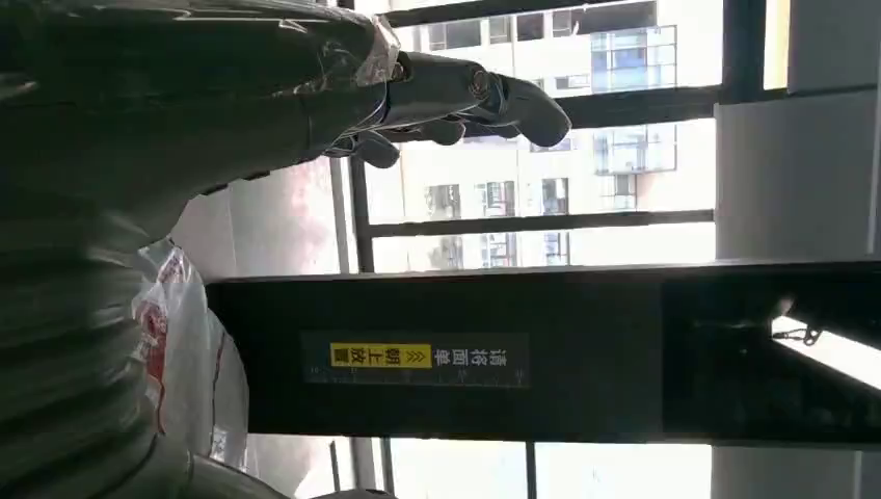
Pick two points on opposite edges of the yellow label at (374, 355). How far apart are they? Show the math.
Real span ≈ 9.0 cm
Endpoints: (330, 355), (430, 356)
Span in the image = √((430 − 330)² + (356 − 355)²) = 100 px
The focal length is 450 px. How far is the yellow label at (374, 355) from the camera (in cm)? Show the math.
Depth = focal length × real span ÷ span in the image = 450 × 9.0 ÷ 100 = 40.5 cm
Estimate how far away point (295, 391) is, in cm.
40.4
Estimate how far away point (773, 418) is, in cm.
33.6
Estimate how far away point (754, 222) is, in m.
1.825
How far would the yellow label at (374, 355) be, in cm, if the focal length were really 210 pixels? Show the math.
Depth = focal length × real span ÷ span in the image = 210 × 9.0 ÷ 100 = 18.9 cm
